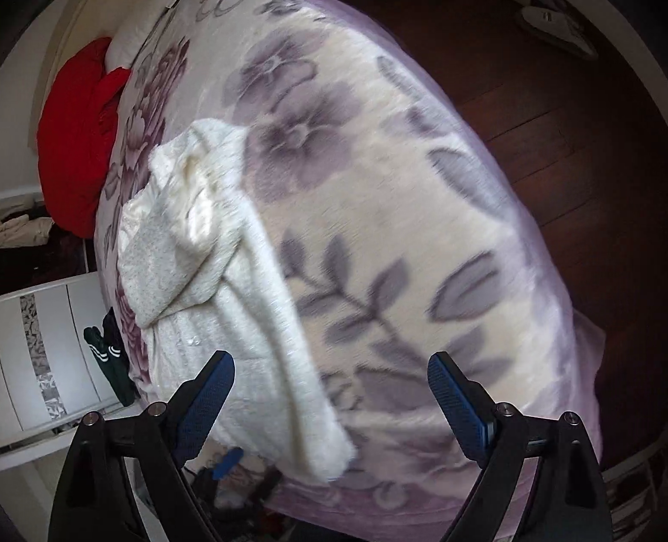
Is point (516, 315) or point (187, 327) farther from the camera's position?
point (187, 327)

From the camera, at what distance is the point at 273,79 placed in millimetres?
274

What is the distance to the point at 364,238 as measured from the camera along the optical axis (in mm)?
243

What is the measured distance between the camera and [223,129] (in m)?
0.31

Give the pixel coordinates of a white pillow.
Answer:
(128,43)

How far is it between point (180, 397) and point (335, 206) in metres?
0.22

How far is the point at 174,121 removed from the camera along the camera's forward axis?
0.41m

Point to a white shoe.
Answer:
(554, 25)

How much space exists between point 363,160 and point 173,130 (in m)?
0.43

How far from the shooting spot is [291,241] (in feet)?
0.92

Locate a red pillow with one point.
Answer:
[77, 132]

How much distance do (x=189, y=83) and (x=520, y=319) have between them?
2.144 feet

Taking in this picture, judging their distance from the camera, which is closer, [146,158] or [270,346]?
[270,346]

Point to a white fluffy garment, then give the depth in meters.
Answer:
(229,265), 0.298 meters

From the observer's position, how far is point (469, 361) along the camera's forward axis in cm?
20.5

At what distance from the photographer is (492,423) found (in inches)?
2.44

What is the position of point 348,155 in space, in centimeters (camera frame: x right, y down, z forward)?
(1.5, -11.4, 24.3)

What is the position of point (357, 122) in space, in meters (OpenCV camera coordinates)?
(0.024, -0.150, 0.235)

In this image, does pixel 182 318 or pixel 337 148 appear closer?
pixel 337 148

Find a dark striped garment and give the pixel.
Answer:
(110, 354)

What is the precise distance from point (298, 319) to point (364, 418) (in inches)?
5.34

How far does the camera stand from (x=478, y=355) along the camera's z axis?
201mm
